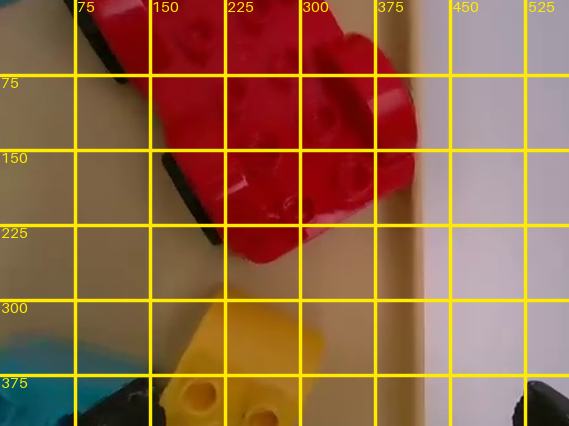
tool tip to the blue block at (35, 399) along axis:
1 cm
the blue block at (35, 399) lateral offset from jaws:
left 7 cm
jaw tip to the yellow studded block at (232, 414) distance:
3 cm
